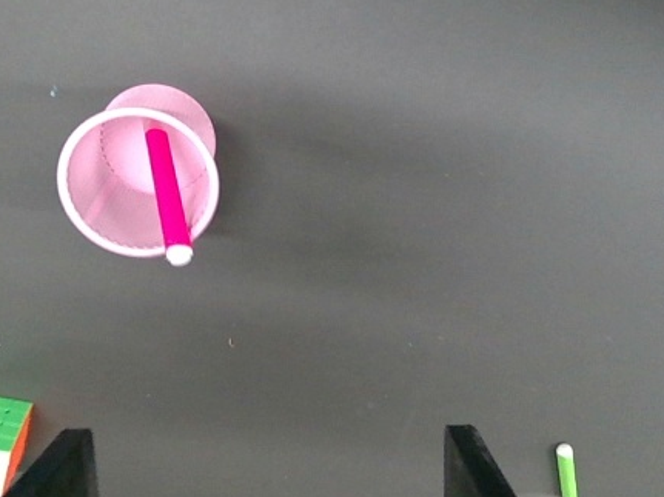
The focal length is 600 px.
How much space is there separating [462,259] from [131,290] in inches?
10.58

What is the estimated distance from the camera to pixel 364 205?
46.4 centimetres

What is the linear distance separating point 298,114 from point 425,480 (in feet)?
1.287

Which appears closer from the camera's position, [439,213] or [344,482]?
[439,213]

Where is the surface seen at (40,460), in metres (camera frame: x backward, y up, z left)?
(-0.129, -0.047, 0.064)

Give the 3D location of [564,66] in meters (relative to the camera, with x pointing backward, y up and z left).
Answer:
(-0.439, 0.133, -0.170)

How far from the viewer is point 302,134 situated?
1.417 feet

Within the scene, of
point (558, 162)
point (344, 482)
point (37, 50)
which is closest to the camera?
point (37, 50)

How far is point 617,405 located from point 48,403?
1.742ft

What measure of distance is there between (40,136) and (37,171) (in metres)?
0.026

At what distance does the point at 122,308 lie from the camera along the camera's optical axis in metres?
0.472

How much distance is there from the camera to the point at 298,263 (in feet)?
1.568

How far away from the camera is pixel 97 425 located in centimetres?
51.7

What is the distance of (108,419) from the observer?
51.6 cm

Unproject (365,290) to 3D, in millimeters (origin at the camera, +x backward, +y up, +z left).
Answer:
(-497, -34, -28)

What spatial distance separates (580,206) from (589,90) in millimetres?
95

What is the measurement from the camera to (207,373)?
20.09 inches

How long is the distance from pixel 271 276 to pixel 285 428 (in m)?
0.160

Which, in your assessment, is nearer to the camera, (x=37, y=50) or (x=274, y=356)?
(x=37, y=50)

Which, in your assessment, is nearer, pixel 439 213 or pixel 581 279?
pixel 439 213

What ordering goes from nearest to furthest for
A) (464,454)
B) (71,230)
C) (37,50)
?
(464,454) → (37,50) → (71,230)

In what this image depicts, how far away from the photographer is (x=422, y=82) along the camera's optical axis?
0.428 meters

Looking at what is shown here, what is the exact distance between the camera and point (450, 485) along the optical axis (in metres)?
0.145
